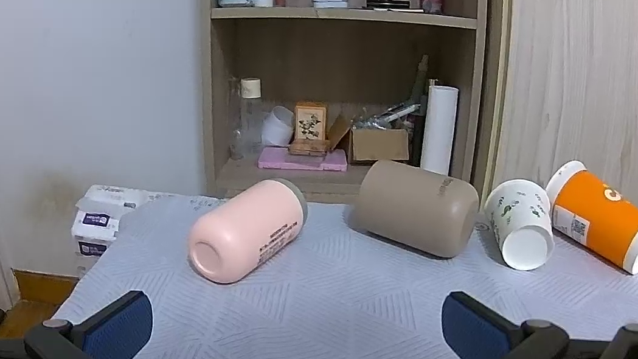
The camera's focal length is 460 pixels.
Rotate the picture so its left edge becomes the top. Is the pink cup at (247, 231) now above or below the orange cup at (603, 220)?
Answer:
above
Suppose a toy car drives from the taupe cup at (418, 216) straight to the photo's left side. Does it have to cross the middle of the photo?
Answer:
yes
After turning this image a quarter turn clockwise, is the taupe cup at (418, 216) above or below the pink cup at (247, 231)?
Answer:
below
